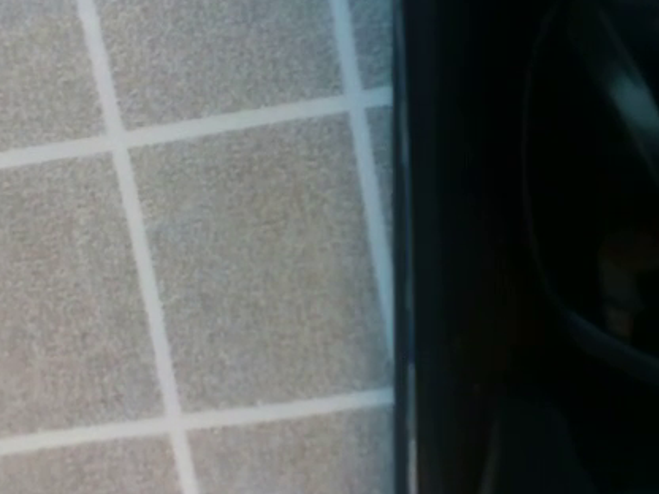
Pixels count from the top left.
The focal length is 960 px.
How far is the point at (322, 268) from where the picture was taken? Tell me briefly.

About 0.150 m.

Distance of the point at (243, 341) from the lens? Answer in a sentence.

The camera is 0.153 m from the point at (243, 341).

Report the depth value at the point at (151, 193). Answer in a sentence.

The depth is 0.152 m.

